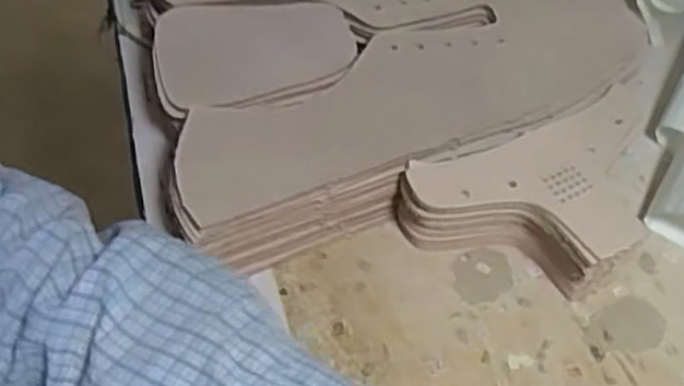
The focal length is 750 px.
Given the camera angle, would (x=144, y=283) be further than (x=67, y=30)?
No

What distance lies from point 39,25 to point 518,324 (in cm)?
188.7

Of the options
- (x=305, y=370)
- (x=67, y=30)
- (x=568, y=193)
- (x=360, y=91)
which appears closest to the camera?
(x=305, y=370)

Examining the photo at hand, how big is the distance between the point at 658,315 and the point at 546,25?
17.6 centimetres

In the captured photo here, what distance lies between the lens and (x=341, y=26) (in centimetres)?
42.6

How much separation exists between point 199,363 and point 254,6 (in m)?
0.224

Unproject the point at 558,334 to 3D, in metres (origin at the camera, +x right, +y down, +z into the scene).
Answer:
(0.109, 0.071, 0.368)

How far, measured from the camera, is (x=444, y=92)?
0.396m

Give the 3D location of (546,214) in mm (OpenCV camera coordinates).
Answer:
(100, 11, 357)

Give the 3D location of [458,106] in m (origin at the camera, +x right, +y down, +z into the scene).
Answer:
(0.061, -0.045, 0.391)

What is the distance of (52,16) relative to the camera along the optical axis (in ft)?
6.455

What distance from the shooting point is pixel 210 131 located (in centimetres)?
38.8

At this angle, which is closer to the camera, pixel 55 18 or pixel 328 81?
pixel 328 81

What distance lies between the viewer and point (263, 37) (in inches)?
16.67

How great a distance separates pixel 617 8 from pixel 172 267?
29.6 centimetres

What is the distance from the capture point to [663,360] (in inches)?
14.08

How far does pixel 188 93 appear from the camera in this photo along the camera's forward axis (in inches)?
15.74

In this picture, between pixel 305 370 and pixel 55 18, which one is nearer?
pixel 305 370

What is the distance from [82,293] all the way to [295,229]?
0.109 metres

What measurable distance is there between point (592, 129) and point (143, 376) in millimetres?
245

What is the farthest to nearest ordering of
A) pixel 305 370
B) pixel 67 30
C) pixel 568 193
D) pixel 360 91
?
pixel 67 30 → pixel 360 91 → pixel 568 193 → pixel 305 370

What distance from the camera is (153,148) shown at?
0.442m

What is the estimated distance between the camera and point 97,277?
1.019 ft
